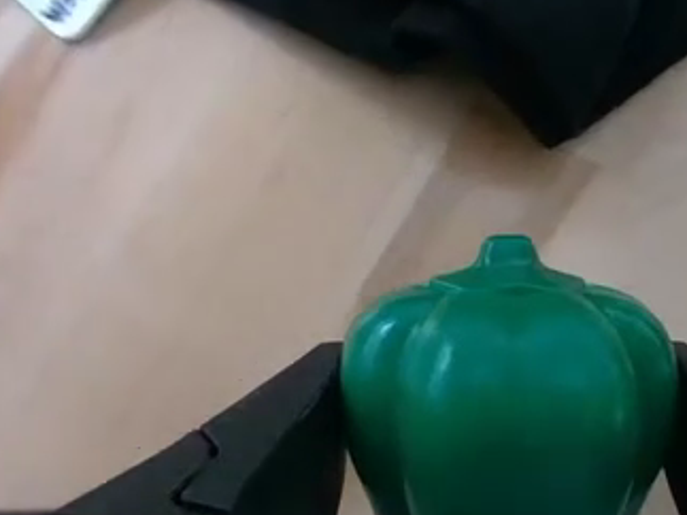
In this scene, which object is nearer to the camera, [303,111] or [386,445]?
[386,445]

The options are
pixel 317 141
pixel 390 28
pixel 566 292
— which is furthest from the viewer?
pixel 317 141

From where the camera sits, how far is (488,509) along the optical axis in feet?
0.272

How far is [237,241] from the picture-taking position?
15.2 cm

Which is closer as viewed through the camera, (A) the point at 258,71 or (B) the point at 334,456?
(B) the point at 334,456

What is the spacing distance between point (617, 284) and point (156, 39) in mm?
117

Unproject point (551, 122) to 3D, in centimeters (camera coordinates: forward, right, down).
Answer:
(13.0, 4.1, -2.6)

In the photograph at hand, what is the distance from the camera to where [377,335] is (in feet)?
0.306

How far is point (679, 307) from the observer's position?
5.43 inches

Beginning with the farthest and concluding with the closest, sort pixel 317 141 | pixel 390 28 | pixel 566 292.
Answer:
pixel 317 141, pixel 390 28, pixel 566 292

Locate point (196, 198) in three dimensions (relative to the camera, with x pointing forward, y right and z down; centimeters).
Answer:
(15.6, -3.1, -1.3)

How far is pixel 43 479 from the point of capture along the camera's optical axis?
0.495 feet

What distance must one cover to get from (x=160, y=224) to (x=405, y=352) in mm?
84

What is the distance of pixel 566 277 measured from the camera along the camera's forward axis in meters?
0.094

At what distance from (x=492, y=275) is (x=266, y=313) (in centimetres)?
6.7

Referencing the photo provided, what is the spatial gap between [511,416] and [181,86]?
0.374ft

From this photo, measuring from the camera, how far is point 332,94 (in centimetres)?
15.6

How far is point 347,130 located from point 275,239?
0.094 ft

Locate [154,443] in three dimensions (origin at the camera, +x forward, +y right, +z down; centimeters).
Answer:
(14.8, -3.8, 3.8)

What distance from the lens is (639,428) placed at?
0.265ft

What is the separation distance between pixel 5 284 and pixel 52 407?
29 millimetres

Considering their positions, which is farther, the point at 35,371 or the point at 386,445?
the point at 35,371

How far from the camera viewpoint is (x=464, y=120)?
151 millimetres
